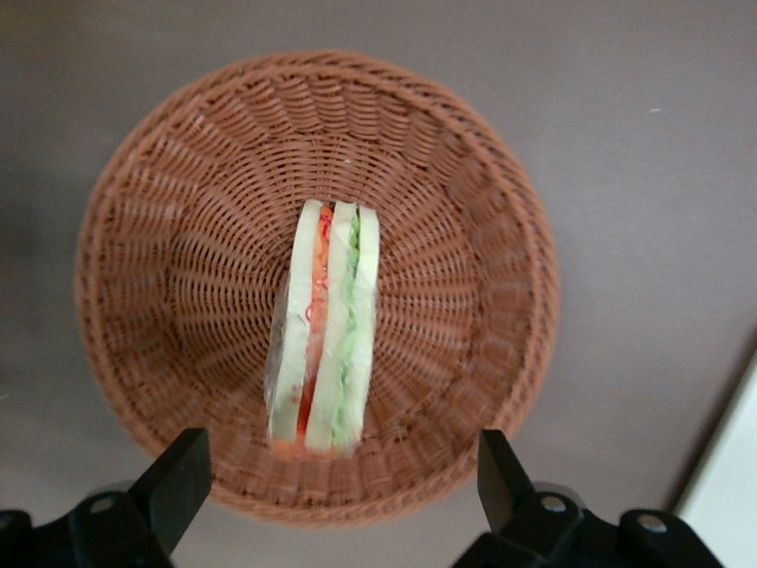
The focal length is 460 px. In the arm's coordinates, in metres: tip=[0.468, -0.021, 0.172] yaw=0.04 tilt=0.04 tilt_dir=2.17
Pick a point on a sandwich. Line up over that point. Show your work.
Sandwich: at (324, 343)
Going straight down, the gripper lands at: (360, 372)
Offset right in the picture ≈ -0.019 m
Offset up in the picture ≈ 0.015 m
Picture right, in the arm's axes = (cos(yaw), sin(yaw)) = (cos(0.04), sin(0.04)) = (0.999, 0.040)
Picture up, in the arm's axes = (-sin(yaw), cos(yaw)) = (-0.040, 0.999)
Move = offset right × picture right + offset up × picture up = -0.019 × (0.999, 0.040) + 0.015 × (-0.040, 0.999) = (-0.020, 0.014) m
Goal = tip + move = (0.468, -0.021) + (-0.020, 0.014) = (0.448, -0.007) m
Length of the move = √((-0.020)² + 0.014²) = 0.024 m
Lined up before the move (within 0.02 m)? 0.024 ≥ 0.02, so no
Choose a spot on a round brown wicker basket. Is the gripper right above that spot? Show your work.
Round brown wicker basket: at (142, 271)
Going straight down, the gripper lands at: (360, 372)
Offset right in the picture ≈ -0.150 m
Offset up in the picture ≈ 0.048 m
Picture right, in the arm's axes = (cos(yaw), sin(yaw)) = (cos(0.04), sin(0.04)) = (0.999, 0.040)
Picture up, in the arm's axes = (-sin(yaw), cos(yaw)) = (-0.040, 0.999)
Move = offset right × picture right + offset up × picture up = -0.150 × (0.999, 0.040) + 0.048 × (-0.040, 0.999) = (-0.152, 0.042) m
Goal = tip + move = (0.468, -0.021) + (-0.152, 0.042) = (0.316, 0.021) m
Length of the move = √((-0.152)² + 0.042²) = 0.158 m
Lined up (within 0.02 m)? 0.158 ≥ 0.02, so no
